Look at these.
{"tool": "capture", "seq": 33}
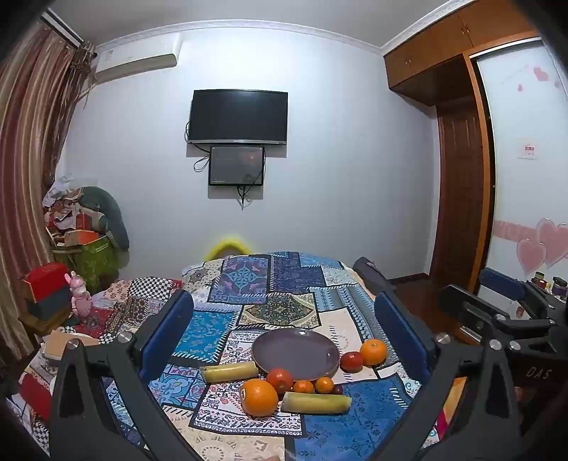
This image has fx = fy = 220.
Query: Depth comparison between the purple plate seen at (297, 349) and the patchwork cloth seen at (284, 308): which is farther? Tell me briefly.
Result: Looks like the patchwork cloth.
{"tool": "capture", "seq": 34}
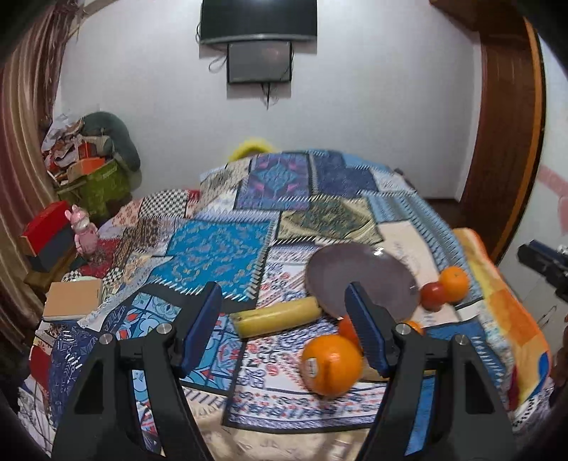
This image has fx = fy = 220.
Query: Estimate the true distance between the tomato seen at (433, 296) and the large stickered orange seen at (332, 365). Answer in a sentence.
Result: It's about 21.6 centimetres.
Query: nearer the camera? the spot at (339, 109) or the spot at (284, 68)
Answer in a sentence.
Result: Pretty sure it's the spot at (284, 68).
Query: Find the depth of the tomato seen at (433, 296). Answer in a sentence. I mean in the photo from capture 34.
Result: The tomato seen at (433, 296) sits about 26.8 centimetres away.
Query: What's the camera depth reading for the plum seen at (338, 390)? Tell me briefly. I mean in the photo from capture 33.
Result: Roughly 30.6 centimetres from the viewpoint.
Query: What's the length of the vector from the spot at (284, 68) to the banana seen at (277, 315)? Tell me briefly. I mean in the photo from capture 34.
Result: Just about 134.7 centimetres.
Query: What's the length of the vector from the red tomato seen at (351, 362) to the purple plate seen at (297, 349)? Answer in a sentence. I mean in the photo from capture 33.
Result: I'd say 13.4 centimetres.
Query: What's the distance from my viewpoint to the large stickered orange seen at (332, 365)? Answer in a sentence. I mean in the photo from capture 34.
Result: I'd say 16.1 centimetres.
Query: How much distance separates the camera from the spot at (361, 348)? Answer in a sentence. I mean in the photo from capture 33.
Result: The spot at (361, 348) sits about 40.8 centimetres away.
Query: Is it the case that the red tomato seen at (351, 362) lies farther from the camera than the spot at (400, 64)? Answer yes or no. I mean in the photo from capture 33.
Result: No
